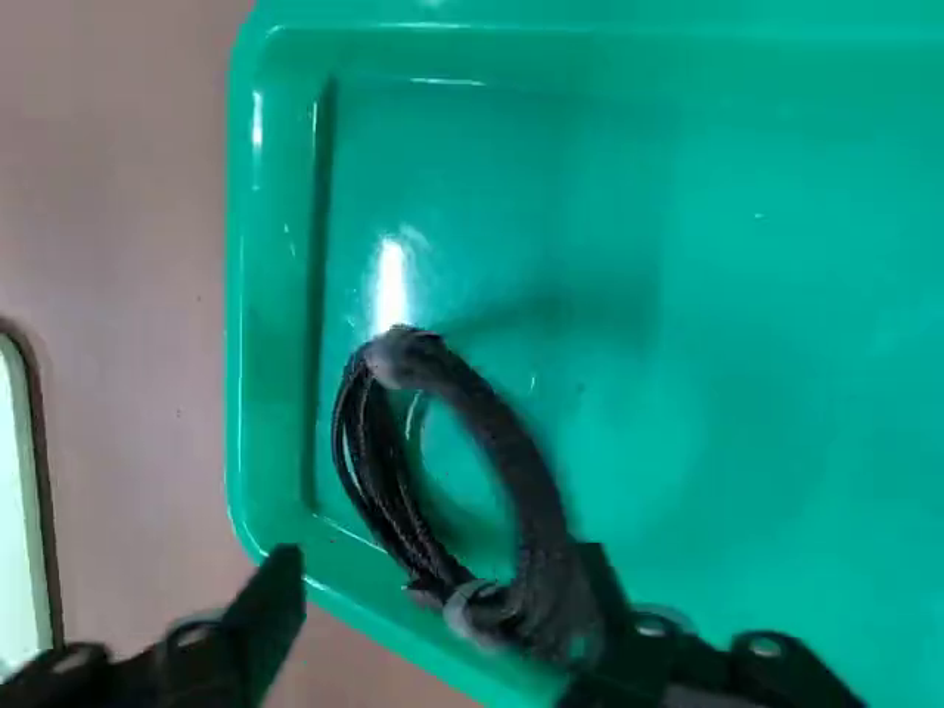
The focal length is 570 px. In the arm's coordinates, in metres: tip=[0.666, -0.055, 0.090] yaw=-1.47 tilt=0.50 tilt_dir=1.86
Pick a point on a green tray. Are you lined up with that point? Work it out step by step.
Green tray: pixel (660, 210)
Going straight down, the gripper lands at: (552, 455)
Offset right in the picture ≈ 0.036 m
Offset up in the picture ≈ 0.094 m
Picture right, in the arm's axes = (cos(yaw), sin(yaw)) = (cos(-1.47), sin(-1.47)) = (0.101, -0.995)
Picture up, in the arm's axes = (-sin(yaw), cos(yaw)) = (0.995, 0.101)
Move = offset right × picture right + offset up × picture up = 0.036 × (0.101, -0.995) + 0.094 × (0.995, 0.101) = (0.097, -0.026) m
Target = tip + move = (0.666, -0.055) + (0.097, -0.026) = (0.763, -0.081) m
Length of the move = √(0.097² + (-0.026)²) = 0.100 m
Lined up (within 0.02 m)? 0.100 ≥ 0.02, so no
